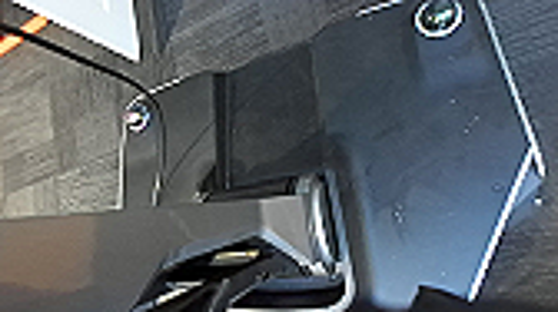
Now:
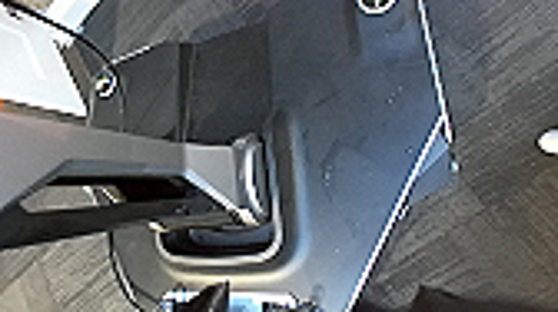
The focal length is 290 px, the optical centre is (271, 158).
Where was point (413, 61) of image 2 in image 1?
[488, 88]
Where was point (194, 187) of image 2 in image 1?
[271, 246]
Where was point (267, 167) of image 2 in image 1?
[331, 208]
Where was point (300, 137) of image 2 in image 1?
[363, 174]
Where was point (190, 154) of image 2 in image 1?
[265, 210]
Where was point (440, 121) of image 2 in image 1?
[529, 153]
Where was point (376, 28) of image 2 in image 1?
[440, 52]
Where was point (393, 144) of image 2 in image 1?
[475, 180]
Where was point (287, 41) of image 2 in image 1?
[337, 69]
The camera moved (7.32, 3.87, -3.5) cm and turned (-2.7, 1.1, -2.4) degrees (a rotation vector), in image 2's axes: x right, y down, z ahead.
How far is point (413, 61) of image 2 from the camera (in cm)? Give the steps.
Same point in image 1: (488, 88)
Lens distortion: small
Corrected for the turn = (488, 88) rotated by (2.7, -1.1, 2.4) degrees = (485, 84)
Shift in x = 485 - 413 = 72 px
Pixels from centre = 485 - 271 = 214 px
Depth = (focal length * move right - pixels from centre * move ahead) / shift = (290 * 7.32 - 214 * (-3.5)) / 72 = (2122.8 - (-749)) / 72 = 2871.8 / 72 = 39.9 cm
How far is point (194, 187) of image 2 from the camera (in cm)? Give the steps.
Same point in image 1: (271, 246)
Lens distortion: small
Corrected for the turn = (271, 246) rotated by (2.7, -1.1, 2.4) degrees = (262, 231)
Shift in x = 262 - 194 = 68 px
Pixels from centre = 262 - 271 = -9 px
Depth = (focal length * move right - pixels from centre * move ahead) / shift = (290 * 7.32 - (-9) * (-3.5)) / 68 = (2122.8 - 31.5) / 68 = 2091.3 / 68 = 30.8 cm
